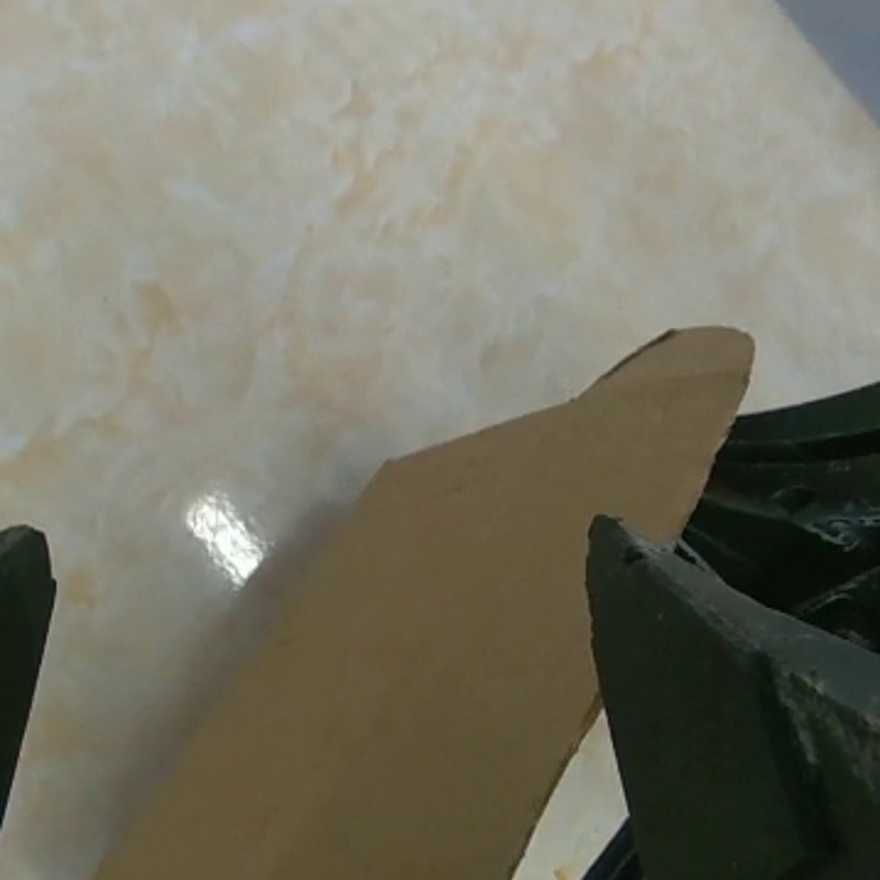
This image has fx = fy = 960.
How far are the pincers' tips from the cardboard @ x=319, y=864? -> 9.2 cm
